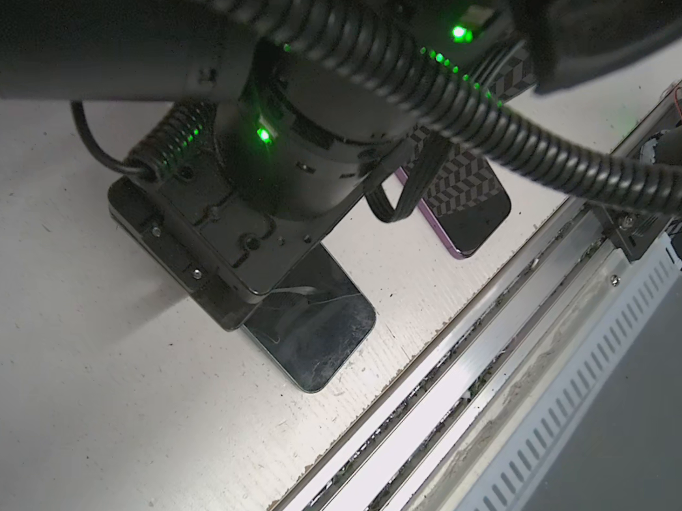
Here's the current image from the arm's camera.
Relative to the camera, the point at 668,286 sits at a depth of 0.42 m.
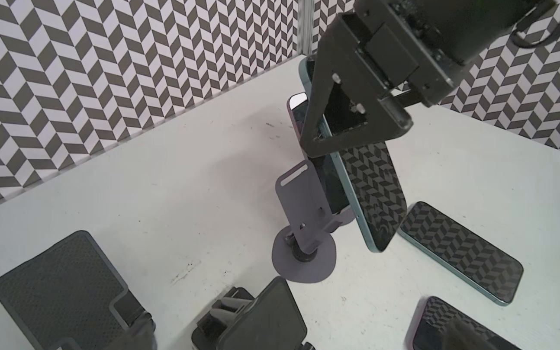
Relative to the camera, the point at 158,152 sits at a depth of 0.52 m.
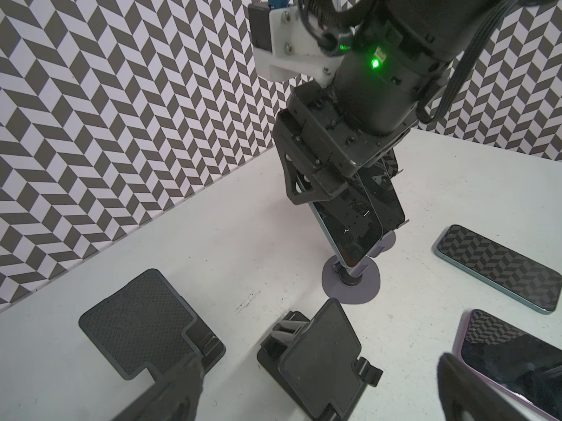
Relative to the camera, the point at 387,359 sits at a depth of 0.24 m.
